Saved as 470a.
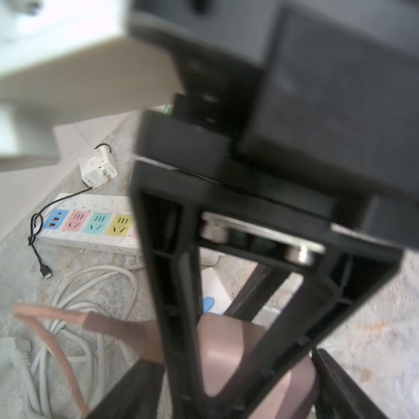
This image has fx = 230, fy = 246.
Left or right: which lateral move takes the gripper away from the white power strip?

right

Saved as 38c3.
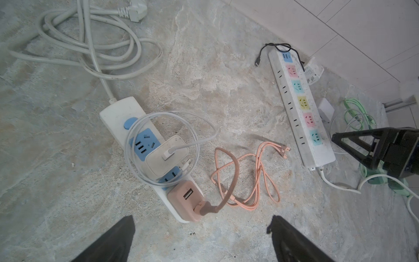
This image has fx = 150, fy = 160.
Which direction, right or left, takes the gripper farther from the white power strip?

left

